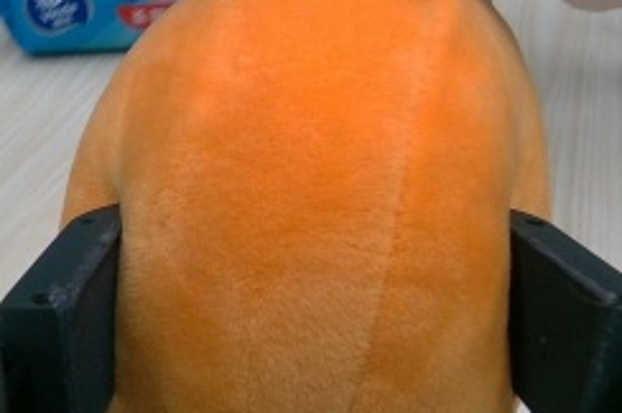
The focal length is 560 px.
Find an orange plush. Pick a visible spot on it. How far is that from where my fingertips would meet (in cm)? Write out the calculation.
Where the fingertips would meet: at (302, 240), depth ≈ 11.4 cm
Orange plush: at (312, 146), depth ≈ 7.4 cm
Forward = object depth − fingertip depth = 7.4 − 11.4 = -4.0 cm
Right of the fingertips ≈ -0.2 cm
Down from the fingertips ≈ -1.5 cm
Total distance = √(forward² + right² + down²) = √((-4.0)² + (-0.2)² + (-1.5)²) = 4.3 cm
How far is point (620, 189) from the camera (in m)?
0.22
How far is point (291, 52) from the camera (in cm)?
7.9
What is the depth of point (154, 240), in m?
0.08
